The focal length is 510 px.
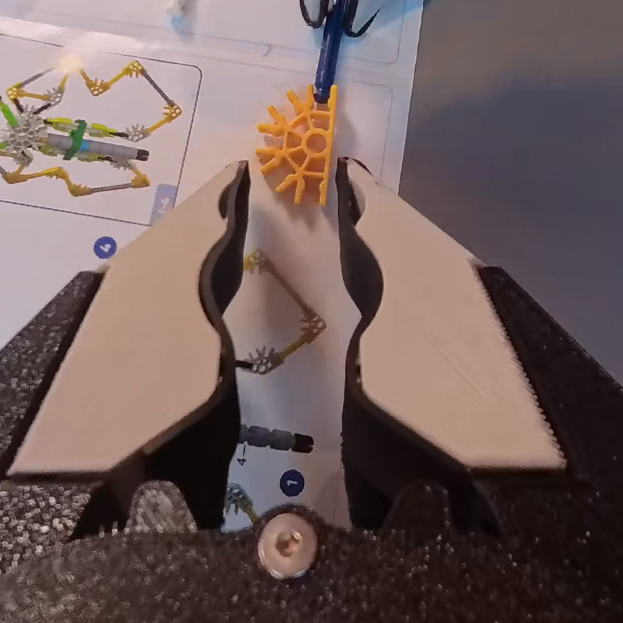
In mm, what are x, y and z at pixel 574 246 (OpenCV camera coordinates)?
(81, -22, 159)

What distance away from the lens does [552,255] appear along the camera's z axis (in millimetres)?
158

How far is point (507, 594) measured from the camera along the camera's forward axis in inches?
2.15

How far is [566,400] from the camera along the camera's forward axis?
0.248ft

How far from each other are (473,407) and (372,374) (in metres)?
0.01

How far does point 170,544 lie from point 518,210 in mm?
140

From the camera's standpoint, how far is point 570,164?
0.16 meters

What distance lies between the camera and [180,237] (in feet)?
0.34

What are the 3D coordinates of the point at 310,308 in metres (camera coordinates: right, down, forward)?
(0.000, -0.003, 0.157)

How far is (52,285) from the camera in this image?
154 millimetres

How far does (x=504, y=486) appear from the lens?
0.220 ft

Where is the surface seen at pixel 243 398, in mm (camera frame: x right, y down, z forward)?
(-20, 23, 157)

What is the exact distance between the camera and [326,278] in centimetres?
15.7

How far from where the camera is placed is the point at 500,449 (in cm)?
7.0
